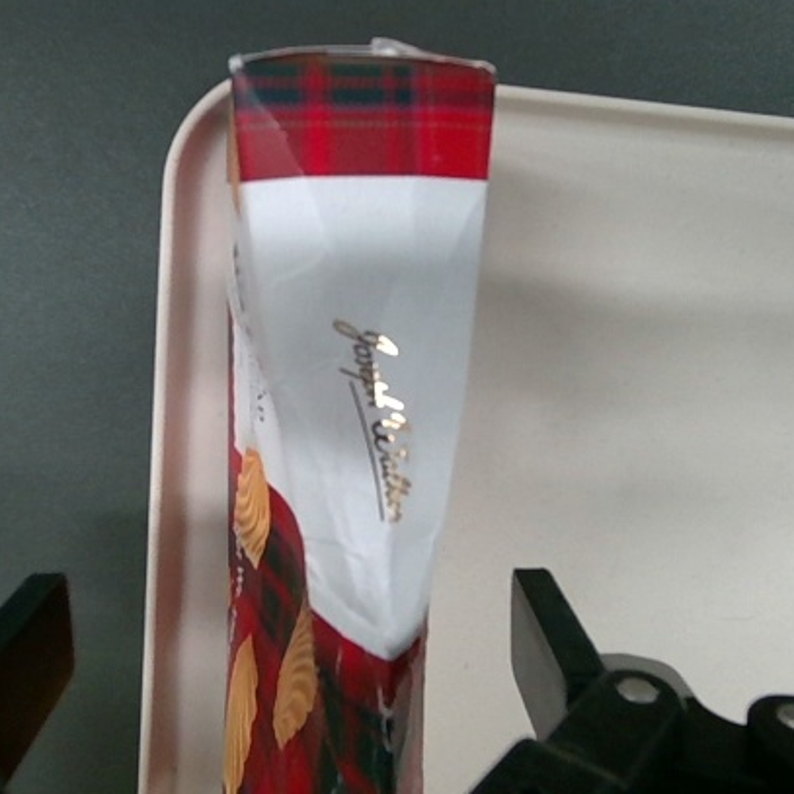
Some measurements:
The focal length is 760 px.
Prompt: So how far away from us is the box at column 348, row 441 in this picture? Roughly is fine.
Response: 11 centimeters

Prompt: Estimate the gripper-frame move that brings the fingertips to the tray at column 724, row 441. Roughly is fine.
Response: right 14 centimeters / up 0 centimeters / forward 9 centimeters

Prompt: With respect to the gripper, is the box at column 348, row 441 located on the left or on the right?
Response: right

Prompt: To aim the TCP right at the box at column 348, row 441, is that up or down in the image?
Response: up

